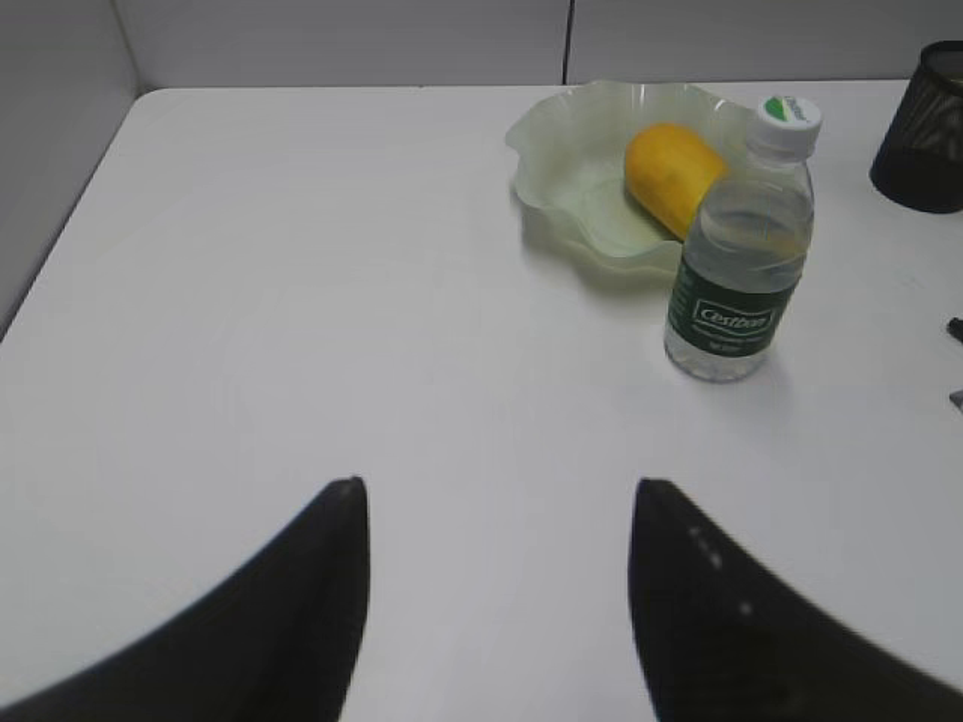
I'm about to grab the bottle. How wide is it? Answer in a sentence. It measures about 59 mm.
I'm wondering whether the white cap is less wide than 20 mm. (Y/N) N
